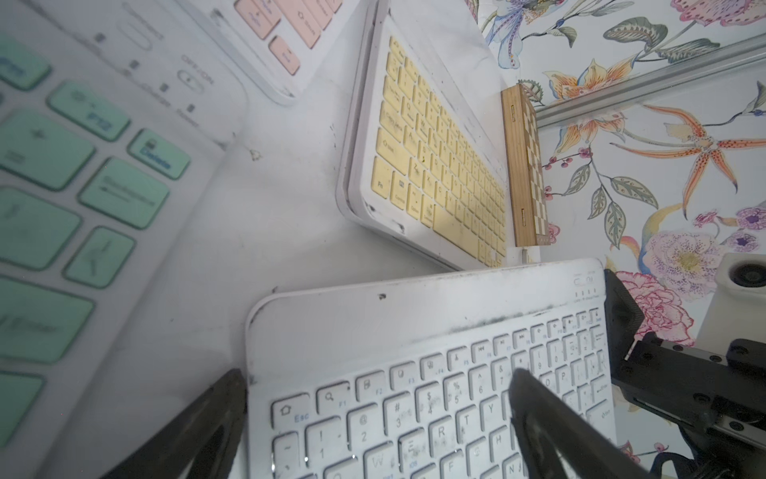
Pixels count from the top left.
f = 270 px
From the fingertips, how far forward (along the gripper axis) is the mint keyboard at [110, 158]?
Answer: 0.5 inches
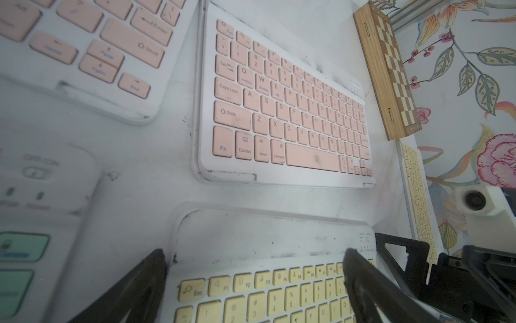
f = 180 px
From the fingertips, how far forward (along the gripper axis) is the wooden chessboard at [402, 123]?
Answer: 9.7 inches
